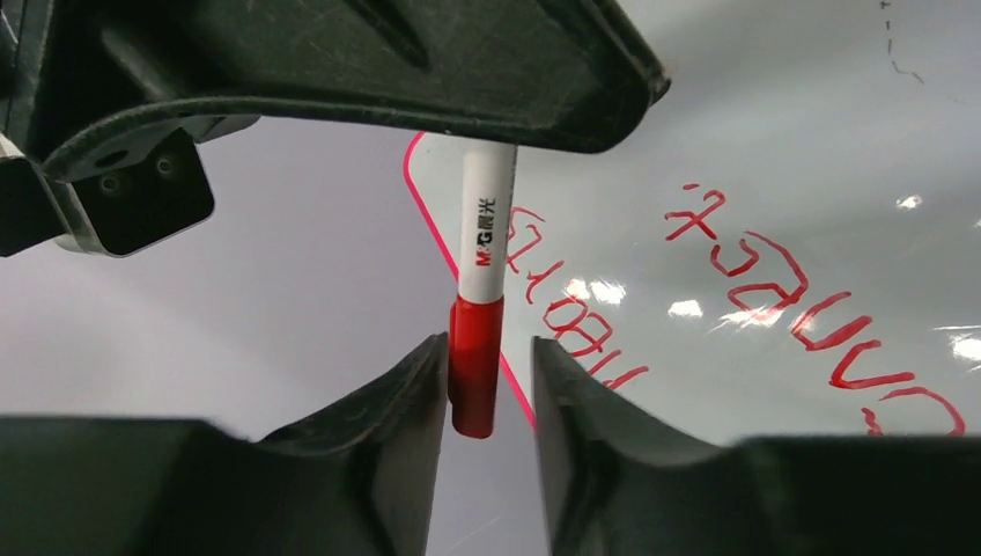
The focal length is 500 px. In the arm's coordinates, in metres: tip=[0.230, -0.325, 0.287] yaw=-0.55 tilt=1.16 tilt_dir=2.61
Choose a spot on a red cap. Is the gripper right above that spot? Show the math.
Red cap: pixel (474, 319)
Spot straight below the gripper: (922, 184)
Gap right in the picture ≈ 0.014 m (as if seen from straight overhead; perspective puts the point's pixel left of the landing spot)
Gap up in the picture ≈ 0.037 m (as if seen from straight overhead; perspective puts the point's pixel below the landing spot)
Picture right, in the arm's axes = (cos(yaw), sin(yaw)) = (cos(-0.55), sin(-0.55)) = (0.853, -0.523)
Picture up, in the arm's axes = (-sin(yaw), cos(yaw)) = (0.523, 0.853)
Move = gap right * picture right + gap up * picture up = 0.014 * (0.853, -0.523) + 0.037 * (0.523, 0.853) = (0.031, 0.024) m
Goal = tip + move = (0.230, -0.325) + (0.031, 0.024) = (0.261, -0.301) m
Distance to move = sqrt(0.031^2 + 0.024^2) = 0.039 m
Lined up (within 0.02 m)? 0.039 >= 0.02, so no
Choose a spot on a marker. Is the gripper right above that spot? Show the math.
Marker: pixel (492, 156)
Spot straight below the gripper: (922, 184)
Gap right in the picture ≈ 0.003 m
Gap up in the picture ≈ 0.071 m
Picture right, in the arm's axes = (cos(yaw), sin(yaw)) = (cos(-0.55), sin(-0.55)) = (0.853, -0.523)
Picture up, in the arm's axes = (-sin(yaw), cos(yaw)) = (0.523, 0.853)
Move = gap right * picture right + gap up * picture up = 0.003 * (0.853, -0.523) + 0.071 * (0.523, 0.853) = (0.040, 0.059) m
Goal = tip + move = (0.230, -0.325) + (0.040, 0.059) = (0.270, -0.266) m
Distance to move = sqrt(0.040^2 + 0.059^2) = 0.071 m
Lined up (within 0.02 m)? 0.071 >= 0.02, so no
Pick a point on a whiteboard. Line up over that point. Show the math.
Whiteboard: pixel (751, 248)
Spot straight below the gripper: (922, 184)
Gap right in the picture ≈ -0.025 m
Gap up in the picture ≈ -0.043 m
Picture right, in the arm's axes = (cos(yaw), sin(yaw)) = (cos(-0.55), sin(-0.55)) = (0.853, -0.523)
Picture up, in the arm's axes = (-sin(yaw), cos(yaw)) = (0.523, 0.853)
Move = gap right * picture right + gap up * picture up = -0.025 * (0.853, -0.523) + (-0.043) * (0.523, 0.853) = (-0.044, -0.024) m
Goal = tip + move = (0.230, -0.325) + (-0.044, -0.024) = (0.186, -0.349) m
Distance to move = sqrt((-0.044)^2 + (-0.024)^2) = 0.050 m
Lined up before moving (within 0.02 m)? 0.050 >= 0.02, so no
